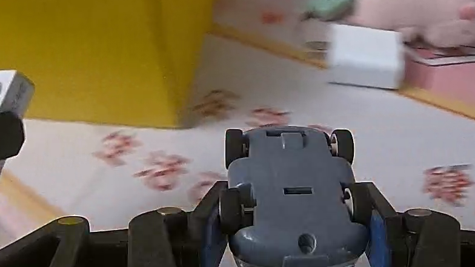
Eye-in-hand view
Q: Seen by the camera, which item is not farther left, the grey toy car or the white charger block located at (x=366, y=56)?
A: The white charger block.
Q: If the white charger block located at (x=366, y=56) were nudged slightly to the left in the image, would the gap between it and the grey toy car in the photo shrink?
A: Yes.
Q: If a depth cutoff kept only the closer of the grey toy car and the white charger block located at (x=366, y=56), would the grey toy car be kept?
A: Yes.
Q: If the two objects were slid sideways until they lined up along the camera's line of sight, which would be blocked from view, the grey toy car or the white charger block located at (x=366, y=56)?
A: The white charger block.
